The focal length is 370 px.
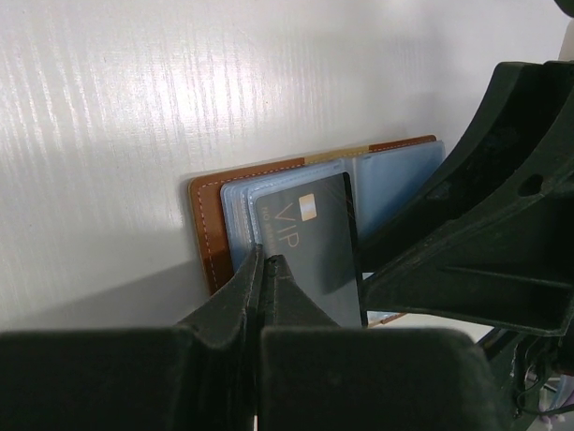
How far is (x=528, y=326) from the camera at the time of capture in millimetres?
148

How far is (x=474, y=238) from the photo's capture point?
0.143m

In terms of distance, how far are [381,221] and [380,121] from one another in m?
0.058

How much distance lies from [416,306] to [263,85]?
0.116 m

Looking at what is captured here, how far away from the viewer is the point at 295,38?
16.4cm

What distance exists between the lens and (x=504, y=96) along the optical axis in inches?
6.39

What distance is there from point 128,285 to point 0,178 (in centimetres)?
5.1

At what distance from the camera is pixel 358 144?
195mm

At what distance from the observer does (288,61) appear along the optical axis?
0.163m

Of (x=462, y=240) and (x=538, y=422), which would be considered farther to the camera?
(x=538, y=422)

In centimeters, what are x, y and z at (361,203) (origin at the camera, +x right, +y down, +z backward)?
(3.7, -0.6, -18.0)

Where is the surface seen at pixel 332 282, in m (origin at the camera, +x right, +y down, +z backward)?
(0.022, 0.032, -0.175)

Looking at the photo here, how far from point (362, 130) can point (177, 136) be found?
102 mm

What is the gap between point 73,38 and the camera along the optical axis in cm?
11.3

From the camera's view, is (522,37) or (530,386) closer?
(522,37)

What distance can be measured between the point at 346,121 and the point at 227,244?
0.091 metres

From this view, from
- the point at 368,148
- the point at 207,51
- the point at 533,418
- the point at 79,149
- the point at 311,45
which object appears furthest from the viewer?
the point at 533,418

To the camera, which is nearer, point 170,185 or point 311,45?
point 170,185

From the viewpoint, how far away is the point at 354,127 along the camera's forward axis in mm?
192

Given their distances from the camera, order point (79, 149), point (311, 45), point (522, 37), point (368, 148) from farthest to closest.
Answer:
point (522, 37), point (368, 148), point (311, 45), point (79, 149)

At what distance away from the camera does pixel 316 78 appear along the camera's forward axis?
173 millimetres

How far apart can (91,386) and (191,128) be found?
0.394 ft

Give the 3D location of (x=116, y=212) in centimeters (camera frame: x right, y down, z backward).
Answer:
(-5.9, -0.1, -12.5)
